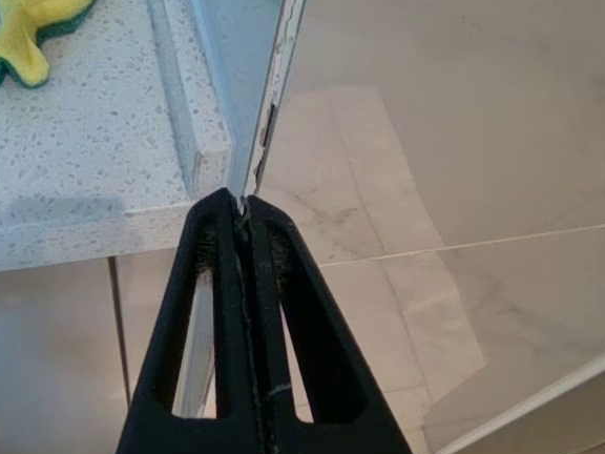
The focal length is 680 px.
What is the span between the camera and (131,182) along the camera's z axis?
1.032 ft

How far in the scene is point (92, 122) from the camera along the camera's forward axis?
1.071ft

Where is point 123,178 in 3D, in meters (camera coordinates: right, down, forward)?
(-0.086, -0.024, 0.315)

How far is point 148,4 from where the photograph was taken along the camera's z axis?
1.207 feet

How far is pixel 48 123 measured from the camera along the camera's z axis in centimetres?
32.1

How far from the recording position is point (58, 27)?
1.147ft

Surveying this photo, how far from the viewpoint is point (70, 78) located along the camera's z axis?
13.23 inches

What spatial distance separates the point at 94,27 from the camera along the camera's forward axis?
13.96 inches

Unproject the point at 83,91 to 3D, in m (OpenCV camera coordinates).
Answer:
(-0.113, -0.070, 0.333)

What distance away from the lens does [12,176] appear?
0.303 m

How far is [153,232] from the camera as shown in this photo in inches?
12.46
